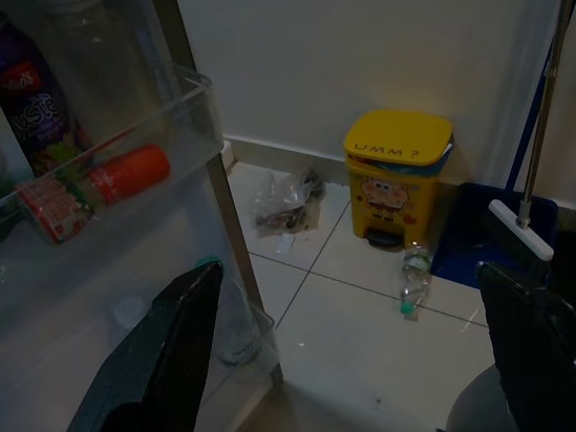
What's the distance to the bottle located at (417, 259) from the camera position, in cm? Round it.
104 cm
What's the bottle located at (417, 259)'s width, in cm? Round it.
6 cm
